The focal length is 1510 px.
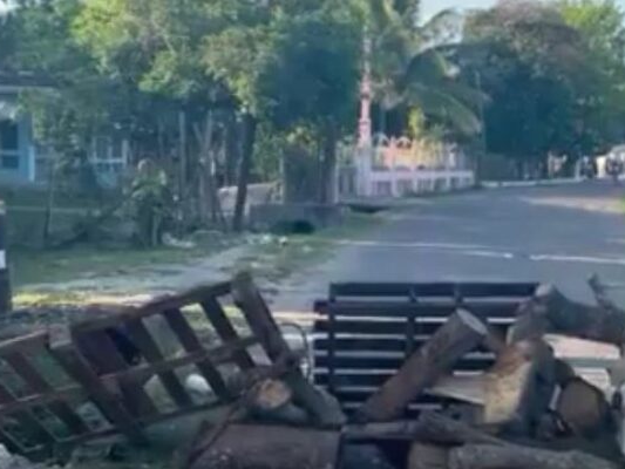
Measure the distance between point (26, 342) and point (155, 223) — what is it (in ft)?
50.1

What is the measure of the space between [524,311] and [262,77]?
19.3m

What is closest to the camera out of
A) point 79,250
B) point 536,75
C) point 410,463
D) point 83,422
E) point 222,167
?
point 410,463

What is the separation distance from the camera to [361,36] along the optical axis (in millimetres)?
30818

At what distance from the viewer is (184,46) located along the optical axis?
2649cm

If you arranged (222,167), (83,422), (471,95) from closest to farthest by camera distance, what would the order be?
(83,422) → (222,167) → (471,95)

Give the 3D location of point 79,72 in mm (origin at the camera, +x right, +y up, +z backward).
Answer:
(-4092, 2864, -27228)

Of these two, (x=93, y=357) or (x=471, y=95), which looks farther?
(x=471, y=95)

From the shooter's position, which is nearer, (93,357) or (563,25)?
(93,357)

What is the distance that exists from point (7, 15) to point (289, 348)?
28.2 m

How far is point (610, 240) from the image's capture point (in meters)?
26.3

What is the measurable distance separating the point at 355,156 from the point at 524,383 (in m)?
37.7

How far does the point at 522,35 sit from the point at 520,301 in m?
58.9

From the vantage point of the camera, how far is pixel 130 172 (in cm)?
2404

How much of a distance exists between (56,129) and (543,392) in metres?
21.4

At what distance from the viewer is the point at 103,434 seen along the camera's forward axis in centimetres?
749

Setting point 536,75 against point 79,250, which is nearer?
point 79,250

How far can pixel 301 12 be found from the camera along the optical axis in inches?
1084

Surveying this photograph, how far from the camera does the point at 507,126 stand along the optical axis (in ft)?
213

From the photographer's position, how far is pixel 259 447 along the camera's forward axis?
6492 mm

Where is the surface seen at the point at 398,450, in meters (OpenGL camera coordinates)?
(0.37, -0.94, -6.59)

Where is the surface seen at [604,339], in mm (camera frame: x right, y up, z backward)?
(1348, -486, -6916)

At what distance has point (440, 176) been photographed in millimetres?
54126
